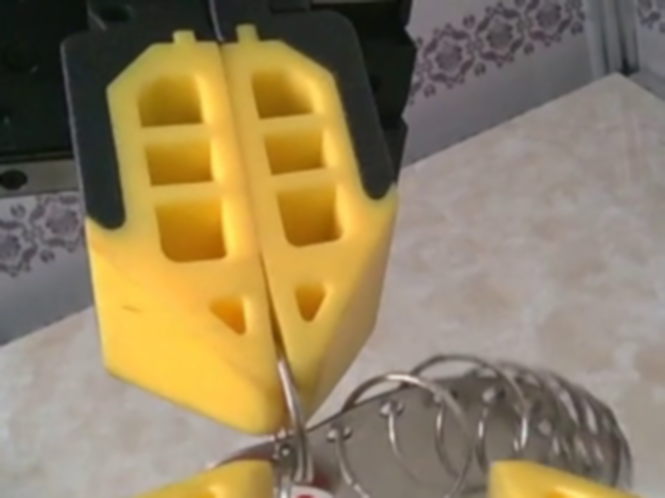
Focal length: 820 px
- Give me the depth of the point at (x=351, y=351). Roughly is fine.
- 0.14 meters
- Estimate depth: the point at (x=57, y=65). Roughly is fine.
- 0.16 meters
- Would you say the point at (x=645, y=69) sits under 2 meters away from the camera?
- yep
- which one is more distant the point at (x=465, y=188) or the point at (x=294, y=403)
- the point at (x=465, y=188)
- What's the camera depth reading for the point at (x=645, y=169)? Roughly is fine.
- 0.71 meters
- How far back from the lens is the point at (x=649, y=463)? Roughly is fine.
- 0.50 meters
